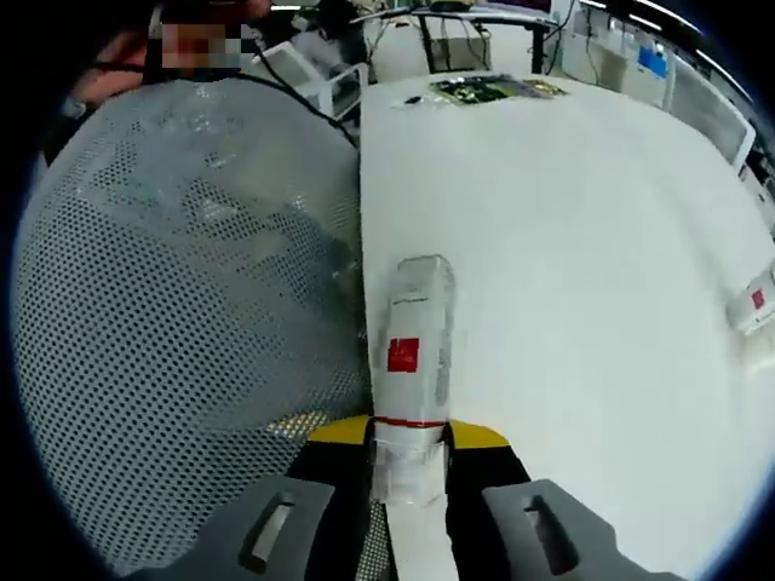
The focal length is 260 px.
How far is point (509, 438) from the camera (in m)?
0.11
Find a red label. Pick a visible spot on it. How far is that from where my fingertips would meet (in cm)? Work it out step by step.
Where the fingertips would meet: at (425, 408), depth ≈ 12.8 cm
Red label: at (405, 350), depth ≈ 10.8 cm
Ahead = object depth - fingertip depth = 10.8 - 12.8 = -2.0 cm
Right of the fingertips ≈ -1.1 cm
Down from the fingertips ≈ -3.5 cm
Total distance = sqrt(ahead^2 + right^2 + down^2) = sqrt((-2.0)^2 + (-1.1)^2 + (-3.5)^2) = 4.2 cm
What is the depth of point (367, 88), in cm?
30.9
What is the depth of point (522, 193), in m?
0.17
